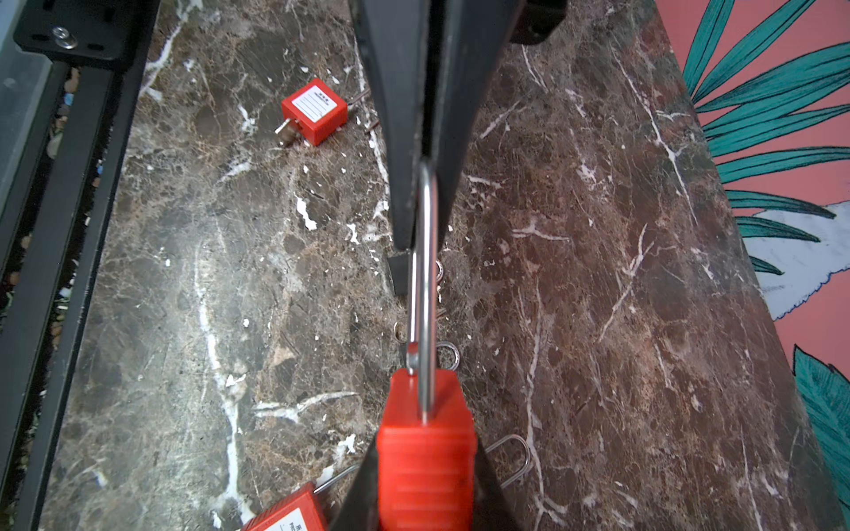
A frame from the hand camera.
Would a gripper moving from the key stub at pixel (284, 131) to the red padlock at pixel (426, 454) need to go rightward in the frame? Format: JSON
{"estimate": "yes"}

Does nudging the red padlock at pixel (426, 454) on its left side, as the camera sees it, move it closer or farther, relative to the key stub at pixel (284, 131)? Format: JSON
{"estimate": "farther"}

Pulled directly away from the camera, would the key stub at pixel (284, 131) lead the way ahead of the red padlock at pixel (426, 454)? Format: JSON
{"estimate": "yes"}

